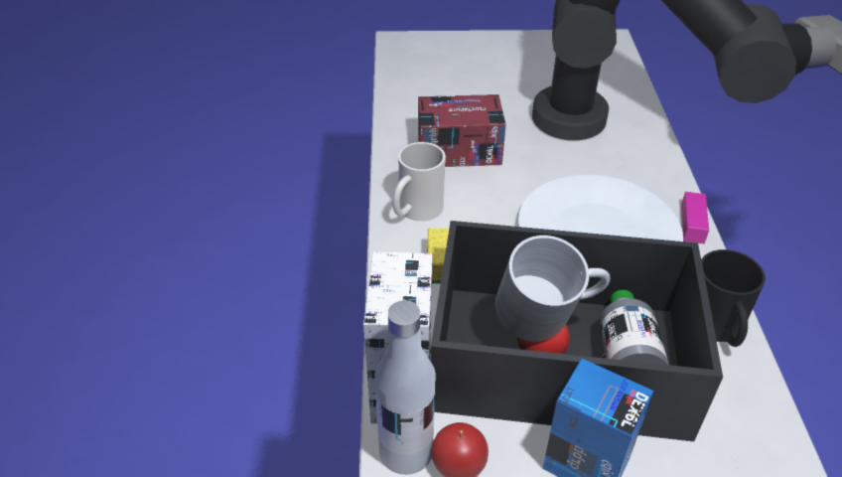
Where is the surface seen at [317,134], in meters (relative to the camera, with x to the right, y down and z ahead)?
(-0.334, -0.334, 2.501)

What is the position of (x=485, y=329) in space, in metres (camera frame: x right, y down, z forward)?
(0.081, 0.115, 0.986)

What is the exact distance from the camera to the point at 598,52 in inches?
46.37

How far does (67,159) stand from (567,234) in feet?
6.394

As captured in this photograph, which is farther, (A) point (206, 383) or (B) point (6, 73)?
(B) point (6, 73)

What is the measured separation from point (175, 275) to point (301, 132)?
693 millimetres

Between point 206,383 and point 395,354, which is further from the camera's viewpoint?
point 206,383

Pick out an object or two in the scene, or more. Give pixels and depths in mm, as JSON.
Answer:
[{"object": "mug", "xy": [545, 281], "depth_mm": 938}]

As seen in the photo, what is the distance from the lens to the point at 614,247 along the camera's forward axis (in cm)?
94.6

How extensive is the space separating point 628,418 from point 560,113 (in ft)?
2.160

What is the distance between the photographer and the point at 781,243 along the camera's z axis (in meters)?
2.138

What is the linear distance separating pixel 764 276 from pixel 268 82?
82.97 inches

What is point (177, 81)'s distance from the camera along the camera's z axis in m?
2.726

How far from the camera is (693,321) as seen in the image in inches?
35.08

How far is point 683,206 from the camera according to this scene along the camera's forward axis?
1.144 m

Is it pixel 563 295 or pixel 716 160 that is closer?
pixel 563 295

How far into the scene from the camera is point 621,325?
895 millimetres

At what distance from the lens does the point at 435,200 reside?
1.120 metres
